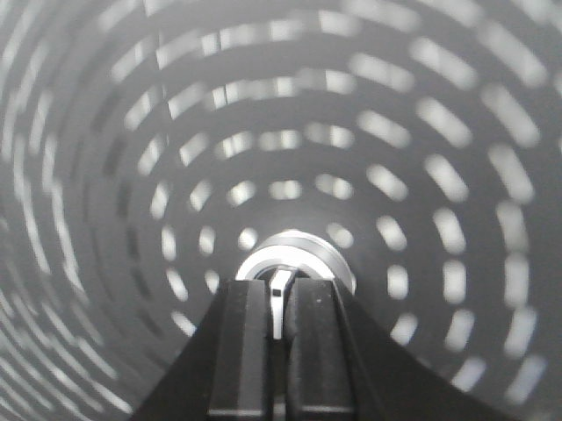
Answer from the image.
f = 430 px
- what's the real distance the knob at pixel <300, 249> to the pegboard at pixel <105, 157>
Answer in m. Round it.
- It comes to 0.07 meters.
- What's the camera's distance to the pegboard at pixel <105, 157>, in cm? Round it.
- The camera is 14 centimeters from the pegboard at pixel <105, 157>.
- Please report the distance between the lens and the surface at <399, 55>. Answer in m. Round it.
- 0.11 meters.
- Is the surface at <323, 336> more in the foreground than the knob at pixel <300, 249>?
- yep
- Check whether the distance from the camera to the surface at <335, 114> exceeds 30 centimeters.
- nope
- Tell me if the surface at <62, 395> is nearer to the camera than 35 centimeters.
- yep
